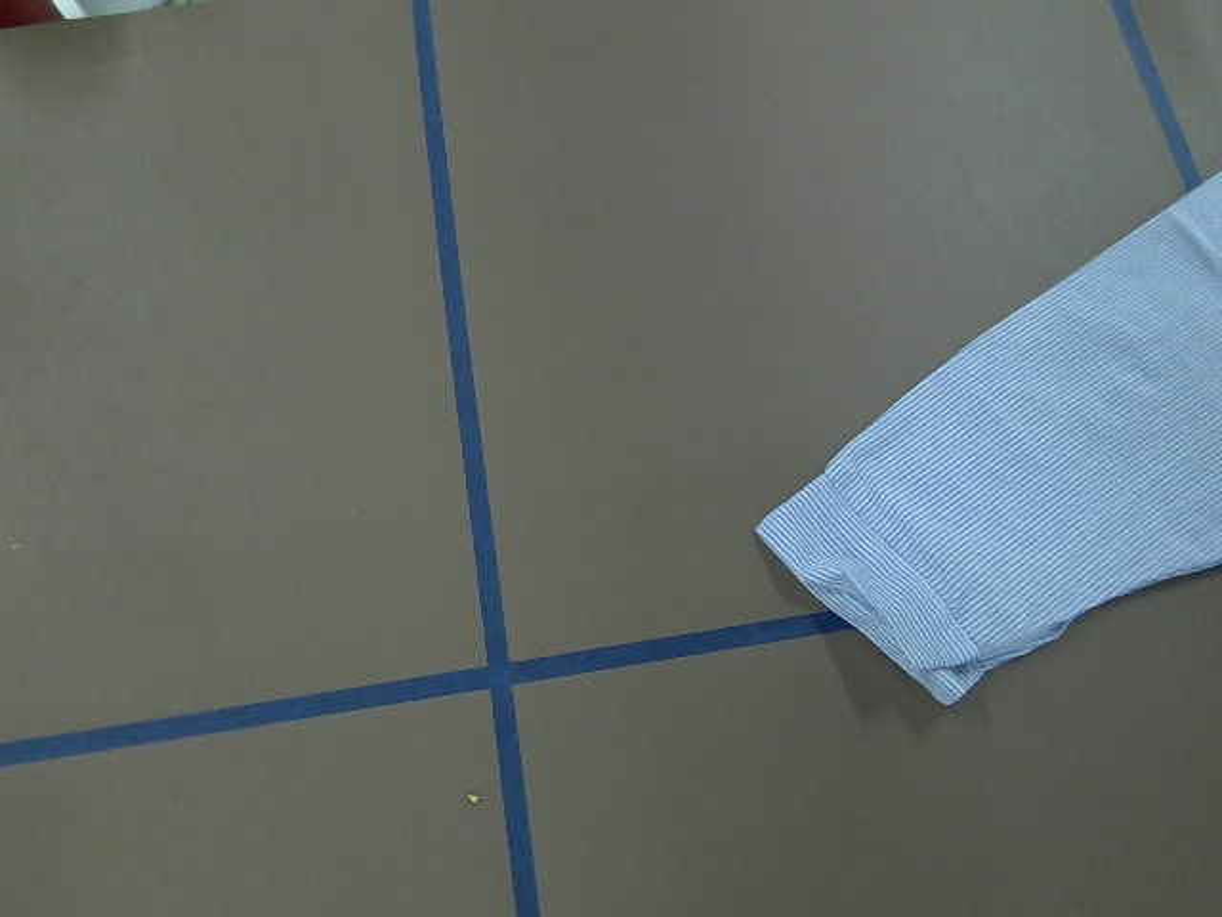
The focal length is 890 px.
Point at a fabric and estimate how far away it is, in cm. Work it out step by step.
Location: (1041, 482)
Opposite edges: (978, 338), (1145, 583)
Apparent span = sqrt((1145 - 978)^2 + (583 - 338)^2) = 297 px
Actual span ≈ 13.8 cm
Distance from the camera = focal length * actual span / apparent span = 890 * 13.8 / 297 = 41.4 cm
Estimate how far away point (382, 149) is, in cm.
47.5
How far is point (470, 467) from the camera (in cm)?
42.8
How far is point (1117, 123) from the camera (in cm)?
48.3
